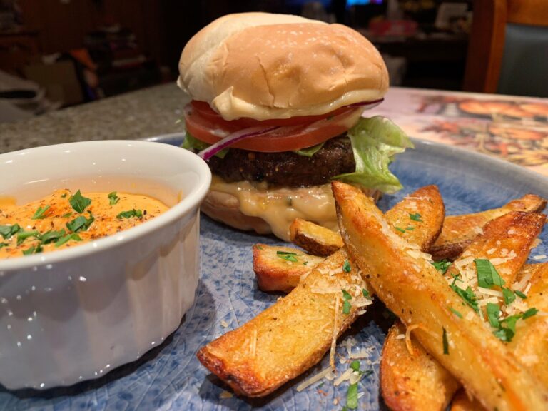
Tip to tip, the tomato slice at pixel (273, 137) measures about 79 mm.
Tip to tip, the top bun at pixel (279, 67) measures about 100 mm.
Measured across, the crispy fry at pixel (295, 325) comes to 25 mm.
To fit around the hamburger, the fingers should spread 100 mm.
